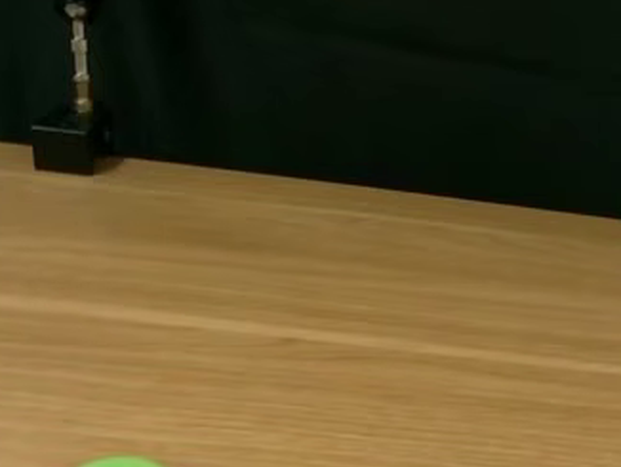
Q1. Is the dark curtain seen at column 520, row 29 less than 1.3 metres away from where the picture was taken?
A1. Yep.

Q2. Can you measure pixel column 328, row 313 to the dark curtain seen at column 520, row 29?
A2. About 0.35 metres.

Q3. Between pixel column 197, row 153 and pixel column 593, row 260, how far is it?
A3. About 0.39 metres.

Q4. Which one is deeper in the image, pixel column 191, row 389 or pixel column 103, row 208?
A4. Pixel column 103, row 208.

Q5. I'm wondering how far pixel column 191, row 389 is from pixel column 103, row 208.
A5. About 0.22 metres.

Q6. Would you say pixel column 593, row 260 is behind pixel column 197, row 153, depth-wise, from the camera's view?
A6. Nope.

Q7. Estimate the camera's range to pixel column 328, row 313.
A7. About 0.44 metres.

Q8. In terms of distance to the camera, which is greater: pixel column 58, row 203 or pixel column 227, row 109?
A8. Pixel column 227, row 109.

